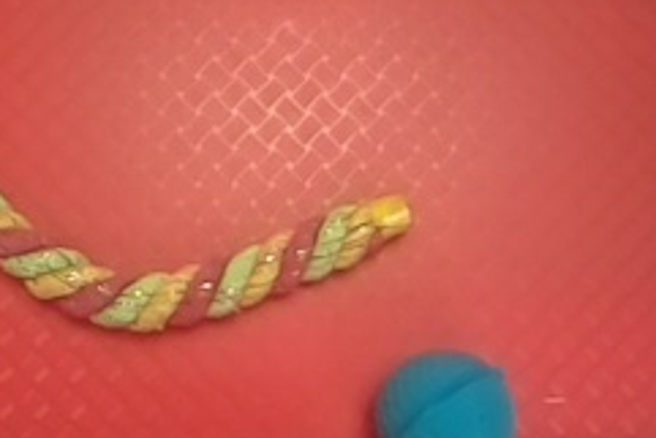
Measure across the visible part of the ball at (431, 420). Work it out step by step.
True span ≈ 3.9 cm
Edges: (374, 420), (515, 420)
Apparent span = 515 - 374 = 141 px
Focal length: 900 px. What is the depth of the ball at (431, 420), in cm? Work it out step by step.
Distance = focal length · true span / apparent span = 900 · 3.9 / 141 = 24.9 cm
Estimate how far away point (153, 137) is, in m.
0.286
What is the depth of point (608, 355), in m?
0.287
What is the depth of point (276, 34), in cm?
29.0
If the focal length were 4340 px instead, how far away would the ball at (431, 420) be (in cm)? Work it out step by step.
Distance = focal length · true span / apparent span = 4340 · 3.9 / 141 = 120.0 cm
